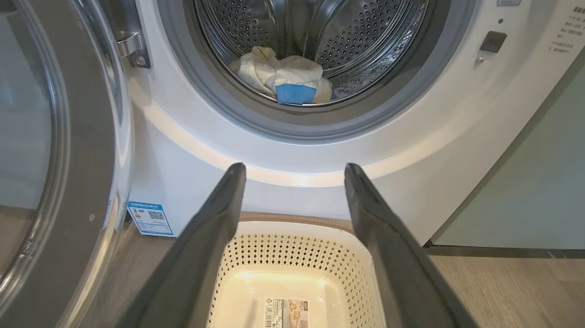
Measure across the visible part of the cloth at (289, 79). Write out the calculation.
True size ≈ 18.6 cm
Edge pixels: (231, 63), (332, 91)
Apparent size = sqrt((332 - 231)^2 + (91 - 63)^2) = 105 px
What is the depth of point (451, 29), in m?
0.273
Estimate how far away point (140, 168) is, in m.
0.398
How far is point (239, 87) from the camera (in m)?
0.399
